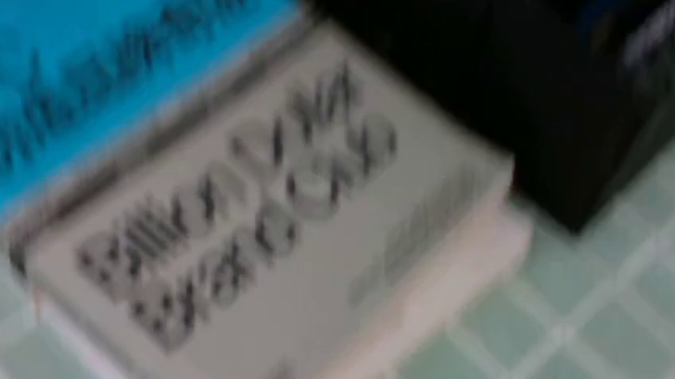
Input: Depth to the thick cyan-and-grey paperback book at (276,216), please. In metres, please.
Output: 0.355 metres
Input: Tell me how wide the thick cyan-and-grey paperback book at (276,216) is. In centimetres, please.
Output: 11.1 centimetres
